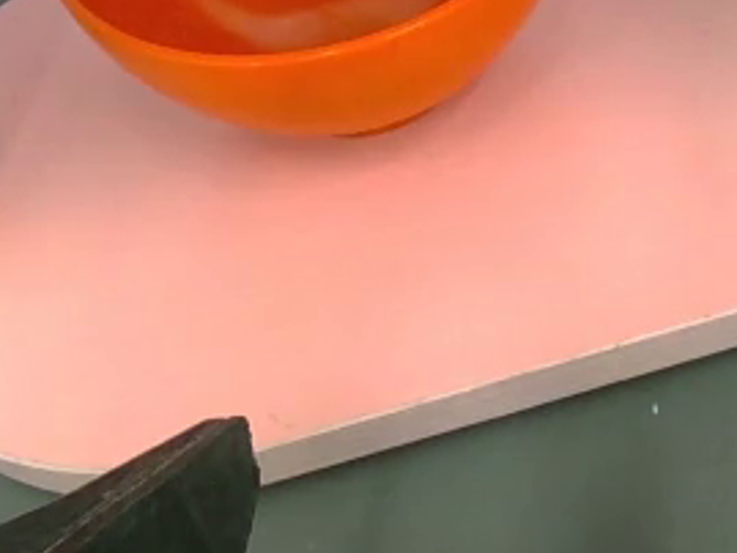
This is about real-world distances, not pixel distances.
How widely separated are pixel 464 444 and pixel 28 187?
0.125 m

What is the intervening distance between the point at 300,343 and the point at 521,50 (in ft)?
0.311

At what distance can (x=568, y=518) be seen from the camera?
0.742 feet

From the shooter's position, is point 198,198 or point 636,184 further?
point 198,198

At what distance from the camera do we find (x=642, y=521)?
222 mm

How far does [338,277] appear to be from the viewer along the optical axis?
0.243 m

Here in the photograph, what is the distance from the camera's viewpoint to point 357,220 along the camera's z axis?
25.1cm

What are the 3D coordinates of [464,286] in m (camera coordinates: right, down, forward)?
(0.021, 0.002, 0.235)

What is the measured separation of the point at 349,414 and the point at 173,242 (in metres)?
0.064

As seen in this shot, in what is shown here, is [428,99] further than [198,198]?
No

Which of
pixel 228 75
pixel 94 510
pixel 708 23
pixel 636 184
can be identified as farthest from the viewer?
pixel 708 23

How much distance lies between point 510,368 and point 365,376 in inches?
1.21

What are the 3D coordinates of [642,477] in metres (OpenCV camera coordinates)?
(0.060, 0.044, 0.227)

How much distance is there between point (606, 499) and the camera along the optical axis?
0.743 ft

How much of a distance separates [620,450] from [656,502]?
0.048ft

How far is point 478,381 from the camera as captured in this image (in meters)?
0.223

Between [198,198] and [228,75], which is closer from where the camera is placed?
[228,75]

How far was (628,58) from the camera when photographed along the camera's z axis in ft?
0.853

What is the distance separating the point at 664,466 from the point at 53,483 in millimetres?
131

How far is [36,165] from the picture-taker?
0.282m

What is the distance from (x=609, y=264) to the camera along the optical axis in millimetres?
229

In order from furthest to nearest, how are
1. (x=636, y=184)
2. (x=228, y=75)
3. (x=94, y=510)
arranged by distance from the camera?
1. (x=636, y=184)
2. (x=228, y=75)
3. (x=94, y=510)

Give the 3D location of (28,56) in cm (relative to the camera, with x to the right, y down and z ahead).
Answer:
(-8.9, -5.9, 30.7)
